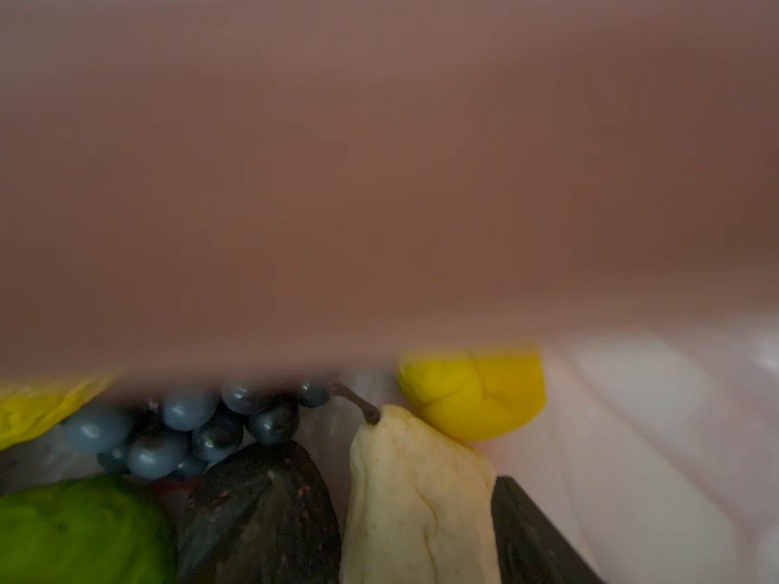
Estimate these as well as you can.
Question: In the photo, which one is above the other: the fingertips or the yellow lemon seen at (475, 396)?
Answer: The yellow lemon seen at (475, 396)

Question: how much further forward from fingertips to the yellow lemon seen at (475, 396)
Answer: 3.5 cm

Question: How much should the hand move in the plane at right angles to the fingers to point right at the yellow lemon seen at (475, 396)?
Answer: Right: 3.2 cm, up: 0.2 cm

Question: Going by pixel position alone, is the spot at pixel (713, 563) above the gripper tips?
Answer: No

